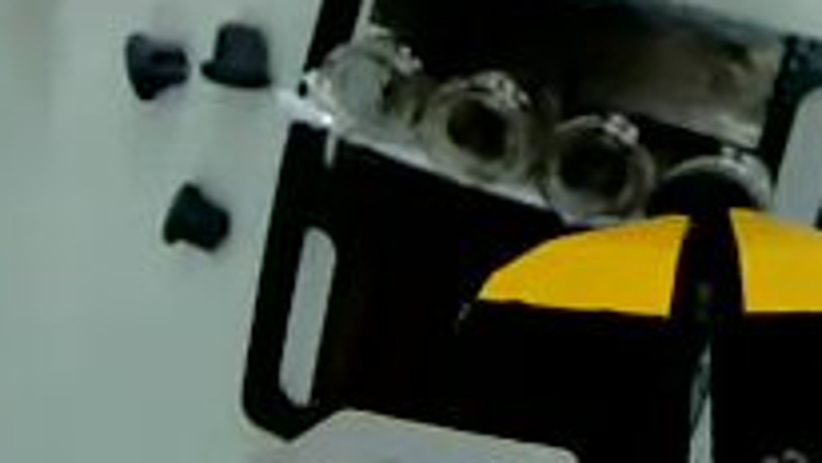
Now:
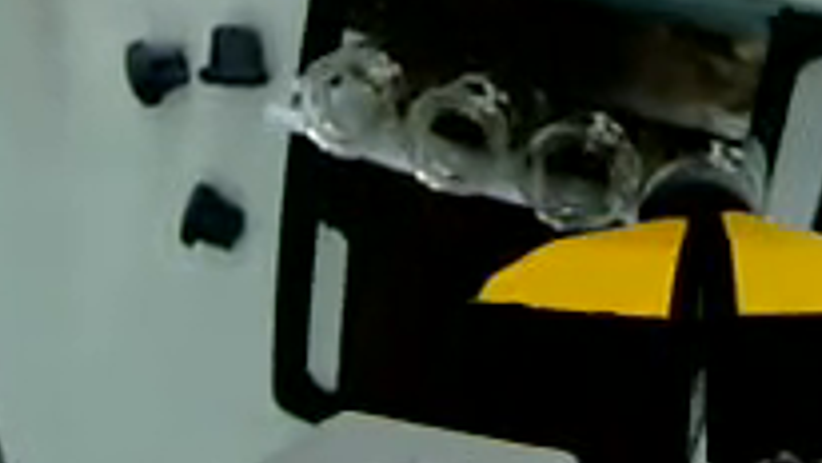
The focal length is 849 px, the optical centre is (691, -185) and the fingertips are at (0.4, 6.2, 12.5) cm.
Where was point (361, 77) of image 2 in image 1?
[381, 68]
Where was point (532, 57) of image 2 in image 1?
[546, 62]
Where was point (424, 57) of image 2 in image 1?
[441, 58]
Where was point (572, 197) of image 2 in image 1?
[584, 198]
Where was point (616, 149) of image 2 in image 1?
[632, 150]
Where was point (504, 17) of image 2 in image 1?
[520, 25]
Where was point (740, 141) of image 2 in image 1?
[749, 150]
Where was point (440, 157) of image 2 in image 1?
[453, 155]
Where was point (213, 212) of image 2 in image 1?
[198, 212]
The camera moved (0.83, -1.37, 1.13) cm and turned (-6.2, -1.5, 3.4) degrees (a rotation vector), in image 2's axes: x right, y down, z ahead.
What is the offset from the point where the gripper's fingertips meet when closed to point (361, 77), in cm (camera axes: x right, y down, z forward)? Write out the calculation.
In image 1: (381, 68)
Lens distortion: noticeable, but triangulation still works here
With the camera's turn undone = (381, 68) rotated by (6.2, 1.5, -3.4) degrees = (426, -15)
Shift in y = -15 − 77 = -92 px
Pixels from centre = -15 − (-185) = 170 px
Depth = (focal length × move down − pixels from centre × move ahead) / shift = (849 × (-1.37) − 170 × 1.13) / (-92) = (-1163.13 − 192.1) / (-92) = -1355.23 / (-92) = 14.7 cm
Right of the camera ≈ -6.3 cm
Down from the camera ≈ 5.0 cm
From the fingertips = (right, down, depth) − fingertips = (-6.3, 5.0, 14.7) − (0.4, 6.2, 12.5) = (-6.7, -1.2, 2.2) cm
Between the fingers? no
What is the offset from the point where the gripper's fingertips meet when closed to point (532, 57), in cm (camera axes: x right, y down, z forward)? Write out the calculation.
In image 1: (546, 62)
Lens distortion: small
With the camera's turn undone = (546, 62) rotated by (6.2, 1.5, -3.4) degrees = (584, -28)
Shift in y = -28 − 57 = -85 px
Pixels from centre = -28 − (-185) = 157 px
Depth = (focal length × move down − pixels from centre × move ahead) / shift = (849 × (-1.37) − 157 × 1.13) / (-85) = (-1163.13 − 177.41) / (-85) = -1340.54 / (-85) = 15.8 cm
Right of the camera ≈ -3.1 cm
Down from the camera ≈ 4.7 cm
From the fingertips = (right, down, depth) − fingertips = (-3.1, 4.7, 15.8) − (0.4, 6.2, 12.5) = (-3.5, -1.5, 3.3) cm
Between the fingers? no
